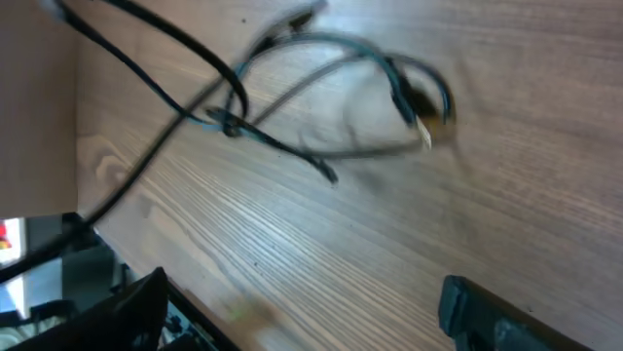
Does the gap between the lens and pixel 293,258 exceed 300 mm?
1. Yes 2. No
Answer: 1. Yes
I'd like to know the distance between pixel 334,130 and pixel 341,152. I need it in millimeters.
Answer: 24 mm.
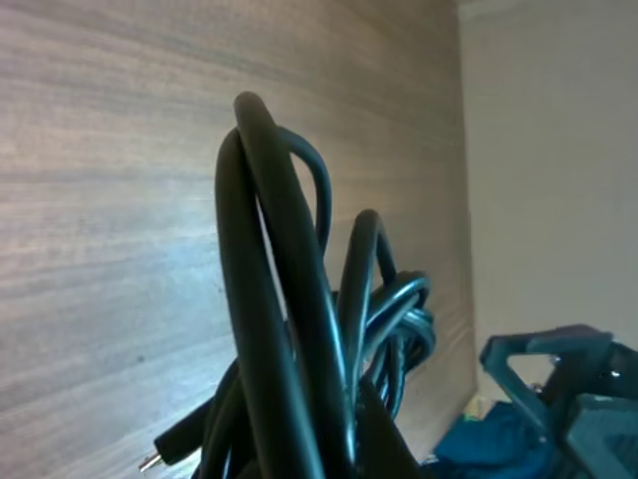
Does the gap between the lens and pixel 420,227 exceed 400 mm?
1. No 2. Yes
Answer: 2. Yes
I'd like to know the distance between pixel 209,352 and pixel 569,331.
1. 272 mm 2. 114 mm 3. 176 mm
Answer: 1. 272 mm
